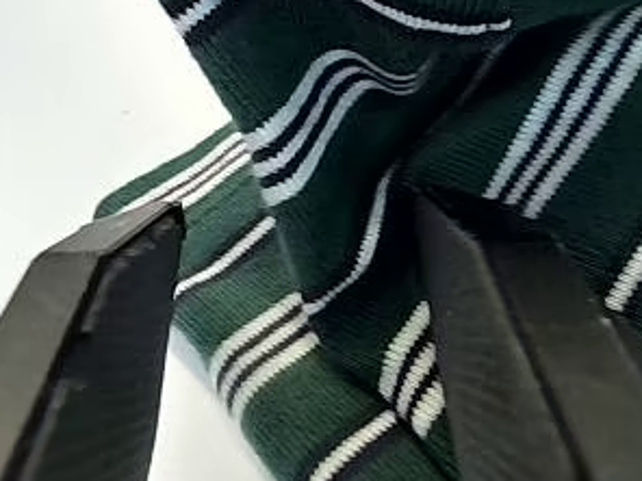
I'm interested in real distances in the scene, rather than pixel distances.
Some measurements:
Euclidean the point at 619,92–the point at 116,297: 3.2 in.
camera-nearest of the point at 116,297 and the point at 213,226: The point at 116,297.
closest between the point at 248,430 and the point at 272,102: The point at 272,102.
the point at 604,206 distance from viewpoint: 3.9 in.
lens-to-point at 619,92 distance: 4.1 in.
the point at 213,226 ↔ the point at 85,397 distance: 2.9 in.
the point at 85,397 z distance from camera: 2.5 in.
